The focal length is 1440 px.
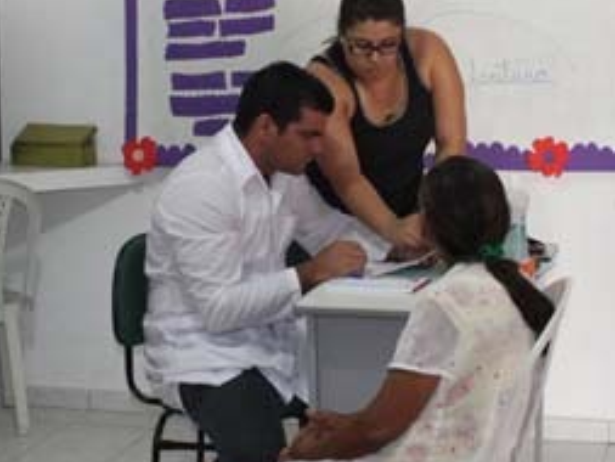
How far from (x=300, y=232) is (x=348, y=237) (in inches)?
5.4

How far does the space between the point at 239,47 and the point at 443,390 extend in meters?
2.55

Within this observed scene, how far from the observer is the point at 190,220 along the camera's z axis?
3.24 m

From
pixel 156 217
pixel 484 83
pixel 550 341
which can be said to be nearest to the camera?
pixel 550 341

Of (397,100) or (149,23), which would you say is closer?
(397,100)

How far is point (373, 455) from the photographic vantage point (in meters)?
2.71

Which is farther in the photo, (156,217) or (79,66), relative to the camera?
(79,66)

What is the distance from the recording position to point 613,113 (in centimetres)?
458

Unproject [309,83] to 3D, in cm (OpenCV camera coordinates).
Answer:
(1, -33, 323)

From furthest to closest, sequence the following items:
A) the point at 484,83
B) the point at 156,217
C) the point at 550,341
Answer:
the point at 484,83
the point at 156,217
the point at 550,341

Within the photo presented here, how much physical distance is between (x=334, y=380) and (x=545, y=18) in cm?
177

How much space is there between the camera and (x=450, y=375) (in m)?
2.61

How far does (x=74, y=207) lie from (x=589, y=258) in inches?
73.9

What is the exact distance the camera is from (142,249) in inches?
143

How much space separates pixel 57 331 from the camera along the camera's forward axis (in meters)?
5.35

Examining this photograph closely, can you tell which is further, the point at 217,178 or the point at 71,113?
the point at 71,113

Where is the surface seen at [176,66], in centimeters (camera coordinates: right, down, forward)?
(-46, -58, 504)

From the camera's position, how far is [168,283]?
3412 mm

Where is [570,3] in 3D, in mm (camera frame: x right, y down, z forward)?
(848, -734, 4579)

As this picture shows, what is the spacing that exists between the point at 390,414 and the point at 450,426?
0.38ft

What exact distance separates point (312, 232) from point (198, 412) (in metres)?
0.68

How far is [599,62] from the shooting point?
15.0ft

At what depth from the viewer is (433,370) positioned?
2.60 metres
